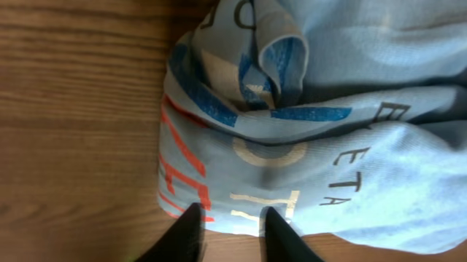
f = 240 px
Q: How far laterally do the gripper fingers have to travel to be aligned with the fabric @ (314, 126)? Answer in millimetres.
A: right: 31 mm
Q: How far must the jaws travel forward to reach the level of the fabric? Answer in millimetres.
A: 11 mm
